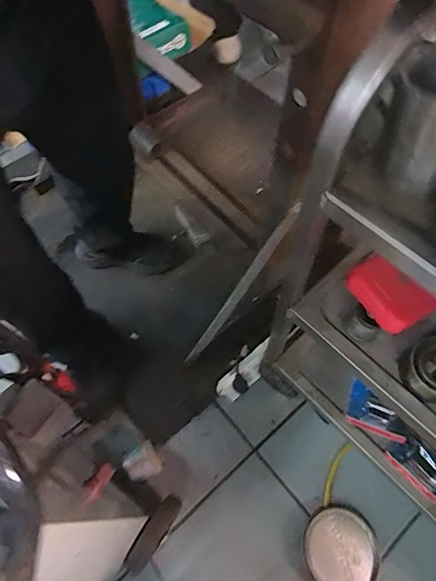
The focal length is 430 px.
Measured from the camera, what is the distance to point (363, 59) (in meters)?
0.340

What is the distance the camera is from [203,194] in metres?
1.206

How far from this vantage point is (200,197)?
3.902ft

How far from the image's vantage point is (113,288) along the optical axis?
3.708 feet

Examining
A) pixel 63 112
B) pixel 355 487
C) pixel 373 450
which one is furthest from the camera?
pixel 355 487

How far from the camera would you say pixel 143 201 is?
135.2cm

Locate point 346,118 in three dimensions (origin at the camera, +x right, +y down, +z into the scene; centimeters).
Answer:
(11.5, -15.4, 37.8)

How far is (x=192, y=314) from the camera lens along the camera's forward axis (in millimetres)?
1179

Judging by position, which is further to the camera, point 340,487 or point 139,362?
point 139,362

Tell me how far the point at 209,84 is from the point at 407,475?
4.223ft

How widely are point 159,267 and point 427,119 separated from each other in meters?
0.920

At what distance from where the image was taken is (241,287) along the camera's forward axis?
0.937 m

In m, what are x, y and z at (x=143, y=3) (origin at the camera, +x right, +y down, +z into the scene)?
(-0.256, -0.981, 1.369)

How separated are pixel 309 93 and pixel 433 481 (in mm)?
697

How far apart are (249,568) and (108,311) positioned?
2.089 feet

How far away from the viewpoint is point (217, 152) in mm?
1385

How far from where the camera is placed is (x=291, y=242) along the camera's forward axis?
2.764ft

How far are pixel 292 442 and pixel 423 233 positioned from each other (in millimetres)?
760

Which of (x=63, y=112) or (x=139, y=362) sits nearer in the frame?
(x=63, y=112)

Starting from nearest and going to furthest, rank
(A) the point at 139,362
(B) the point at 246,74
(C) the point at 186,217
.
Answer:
(A) the point at 139,362
(C) the point at 186,217
(B) the point at 246,74

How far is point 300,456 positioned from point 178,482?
0.279 m

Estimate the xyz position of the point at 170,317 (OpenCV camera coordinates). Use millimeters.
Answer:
(-130, 70, 1163)

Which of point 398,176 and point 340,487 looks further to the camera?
point 340,487
